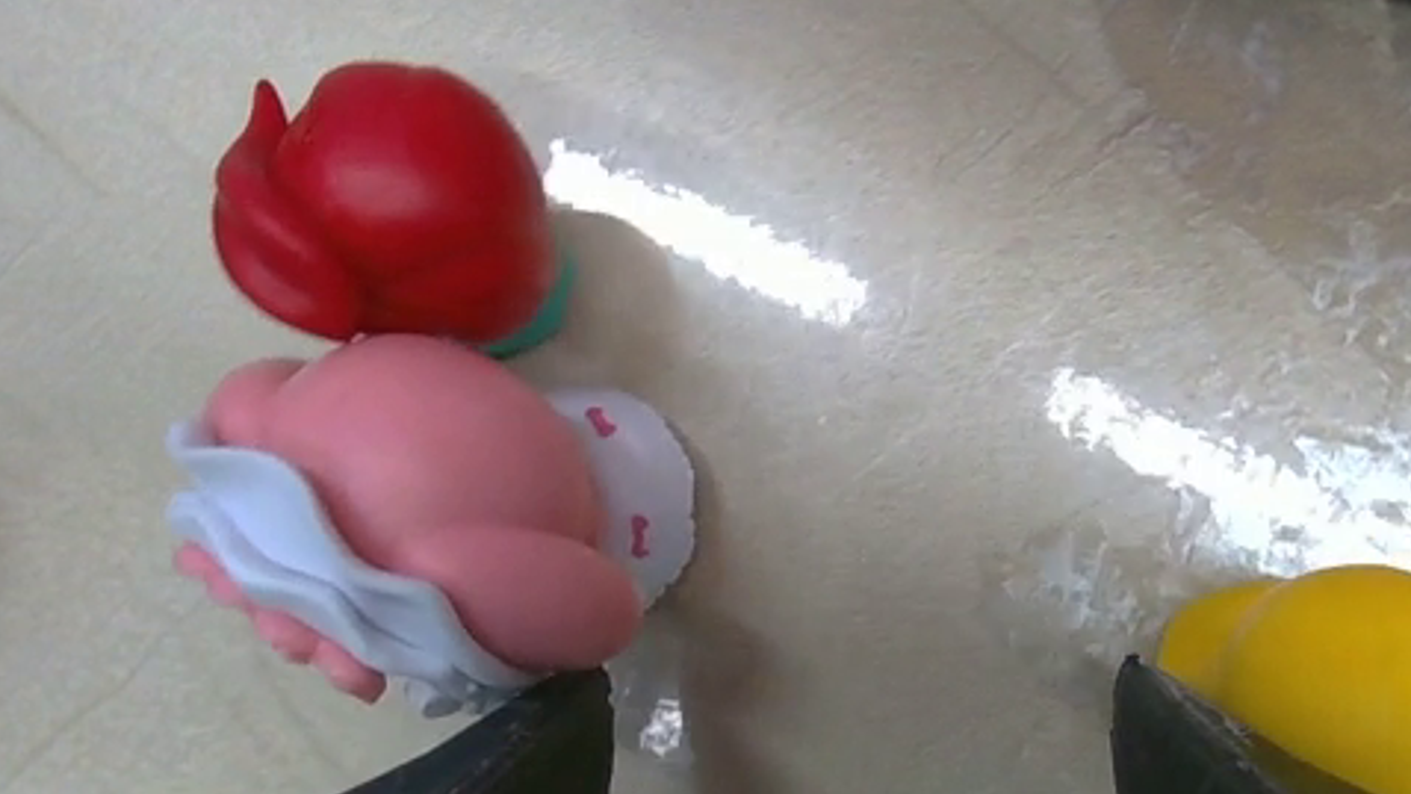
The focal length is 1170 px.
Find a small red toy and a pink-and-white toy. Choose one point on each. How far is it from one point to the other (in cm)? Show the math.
Small red toy: pixel (382, 211), depth ≈ 13.1 cm
Pink-and-white toy: pixel (441, 526), depth ≈ 12.3 cm
Difference across the image ≈ 3.7 cm
Depth difference = 13.1 − 12.3 = 0.8 cm
Total distance = √(difference across the image² + depth difference²) = √(3.7² + 0.8²) = 3.8 cm
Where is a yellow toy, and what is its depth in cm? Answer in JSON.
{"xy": [1380, 674], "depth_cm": 11.3}
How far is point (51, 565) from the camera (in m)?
0.187
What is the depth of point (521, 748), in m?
0.112
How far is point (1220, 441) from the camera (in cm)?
16.5
